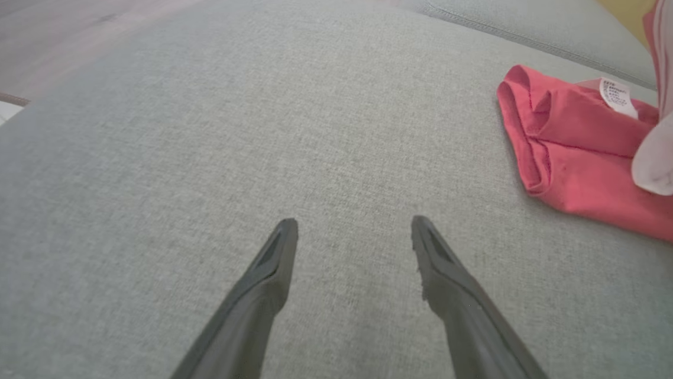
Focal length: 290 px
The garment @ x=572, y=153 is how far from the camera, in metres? Around 0.179 m.
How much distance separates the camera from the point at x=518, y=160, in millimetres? Estimated at 180 mm.
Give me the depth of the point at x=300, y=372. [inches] 4.4 in from the camera.
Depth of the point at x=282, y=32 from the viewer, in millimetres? I'd say 264 mm.
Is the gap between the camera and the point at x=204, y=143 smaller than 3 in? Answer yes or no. no
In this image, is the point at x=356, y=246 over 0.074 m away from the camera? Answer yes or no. yes
